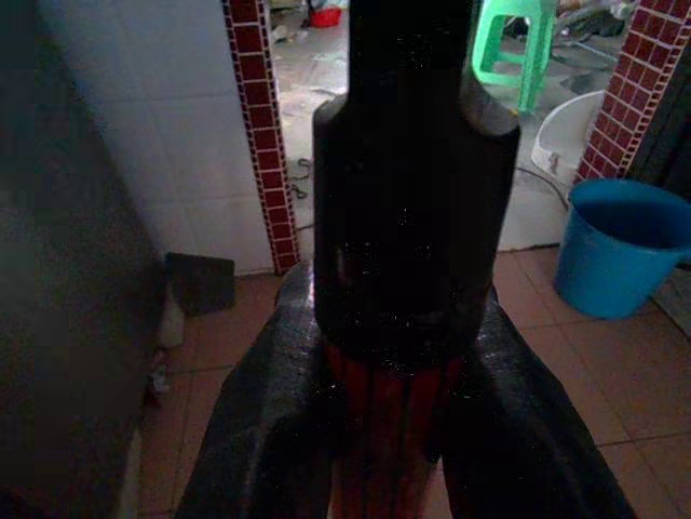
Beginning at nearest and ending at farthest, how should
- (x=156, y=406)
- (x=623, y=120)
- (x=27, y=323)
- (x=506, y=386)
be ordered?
(x=506, y=386) → (x=27, y=323) → (x=156, y=406) → (x=623, y=120)

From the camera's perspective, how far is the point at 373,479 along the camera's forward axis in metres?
0.076

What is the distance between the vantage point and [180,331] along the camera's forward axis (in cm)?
103.1

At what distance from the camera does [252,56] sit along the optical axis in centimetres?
84.6

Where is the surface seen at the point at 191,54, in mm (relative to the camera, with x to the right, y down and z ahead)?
(-303, -385, 838)

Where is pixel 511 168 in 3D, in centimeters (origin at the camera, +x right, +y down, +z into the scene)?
(2.1, -1.2, 5.8)

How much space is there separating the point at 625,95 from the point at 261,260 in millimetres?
1023

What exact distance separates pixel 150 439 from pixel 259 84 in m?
0.732

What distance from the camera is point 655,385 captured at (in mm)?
916

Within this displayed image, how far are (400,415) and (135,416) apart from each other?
894 mm

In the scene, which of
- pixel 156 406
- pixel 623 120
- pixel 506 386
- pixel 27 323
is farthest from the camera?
pixel 623 120

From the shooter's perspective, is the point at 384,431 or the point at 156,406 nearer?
the point at 384,431

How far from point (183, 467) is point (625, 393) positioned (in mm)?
895

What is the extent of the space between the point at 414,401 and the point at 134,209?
1.042 metres

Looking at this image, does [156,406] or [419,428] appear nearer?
[419,428]

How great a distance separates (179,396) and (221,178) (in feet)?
1.583

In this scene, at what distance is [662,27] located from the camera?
0.994 metres

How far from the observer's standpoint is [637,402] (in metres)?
0.890

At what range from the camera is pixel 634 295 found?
0.970m

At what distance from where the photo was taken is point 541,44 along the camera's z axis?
177.4 centimetres

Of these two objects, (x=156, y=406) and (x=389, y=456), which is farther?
(x=156, y=406)

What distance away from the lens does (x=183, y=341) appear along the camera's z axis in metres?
1.030

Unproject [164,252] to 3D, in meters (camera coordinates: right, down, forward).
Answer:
(-0.470, -0.010, 1.113)
